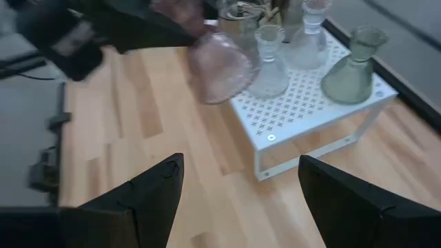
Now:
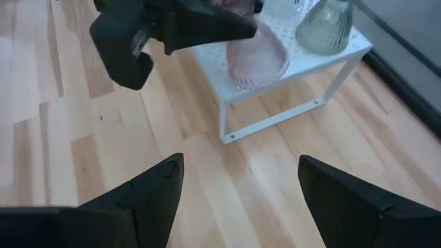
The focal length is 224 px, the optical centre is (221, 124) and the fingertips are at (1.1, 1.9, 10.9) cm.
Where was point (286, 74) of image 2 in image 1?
[313, 123]
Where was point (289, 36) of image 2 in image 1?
[314, 87]
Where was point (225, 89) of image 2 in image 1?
[259, 136]
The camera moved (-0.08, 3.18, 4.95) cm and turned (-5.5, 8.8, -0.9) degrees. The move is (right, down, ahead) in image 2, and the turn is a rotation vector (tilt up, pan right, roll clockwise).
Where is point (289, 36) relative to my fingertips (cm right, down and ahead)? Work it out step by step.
Same point in image 1: (314, 87)
Lens distortion: small
Without the rotation = (314, 87) rotated by (5.5, -8.8, 0.9) degrees = (278, 68)
Parallax in y = 68 - 36 = 32 px
Pixels from centre = 68 - 124 = -56 px
Depth = (focal length × move down - pixels from centre × move ahead) / parallax = (224 × 3.18 - (-56) × 4.95) / 32 = (712.32 - (-277.2)) / 32 = 989.52 / 32 = 30.9 cm
Right of the camera ≈ 9.5 cm
Down from the camera ≈ -12.3 cm
From the fingertips = (right, down, depth) - fingertips = (9.5, -12.3, 30.9) - (1.1, 1.9, 10.9) = (8.4, -14.2, 20.0) cm
Would closing now pinch that exact spot? no
